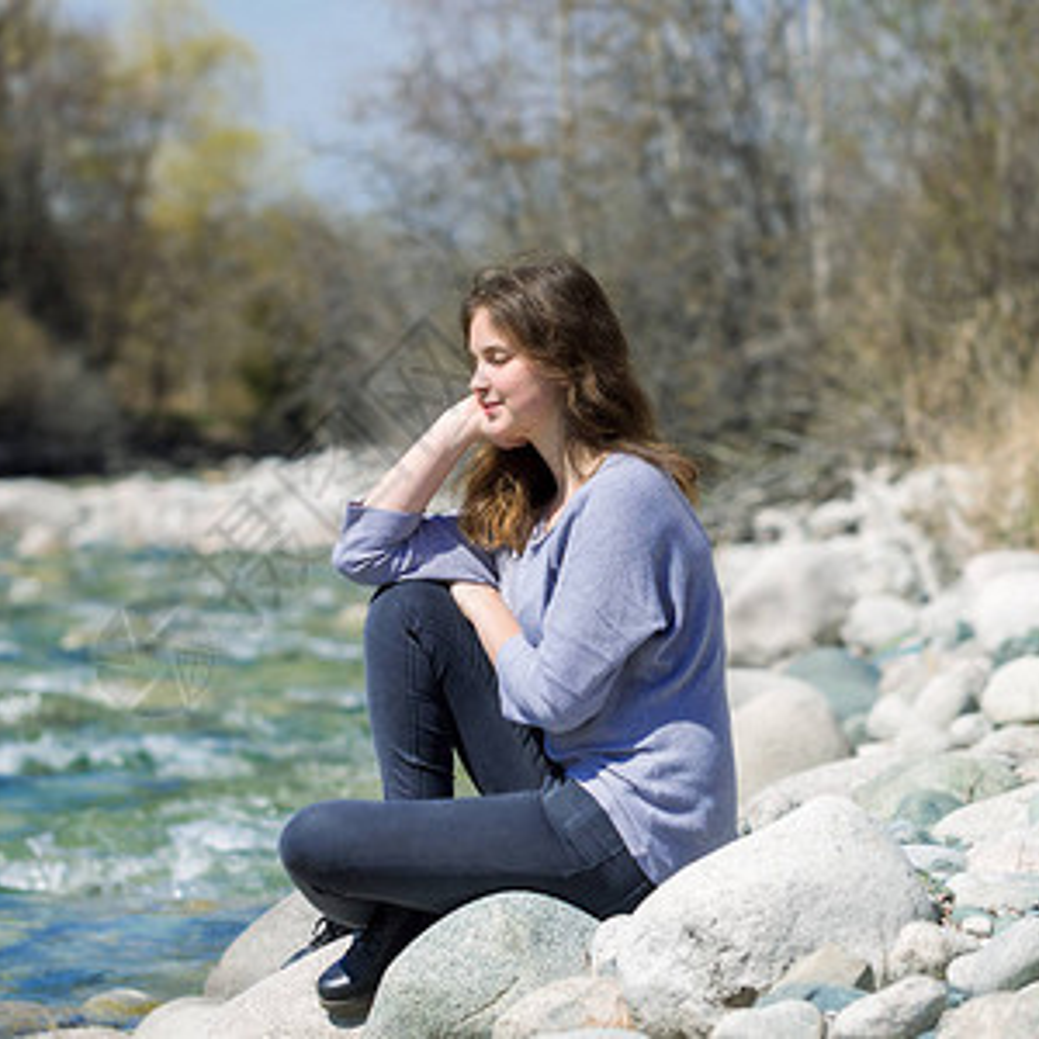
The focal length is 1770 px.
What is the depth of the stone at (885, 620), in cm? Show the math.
Edge pixels: (841, 627), (919, 626)
Real size ≈ 31.9 cm
Size in pixels = √((919 − 841)² + (627 − 626)²) = 78 px
Distance from the camera = focal length × real size ÷ size in pixels = 1770 × 31.9 ÷ 78 = 723.9 cm
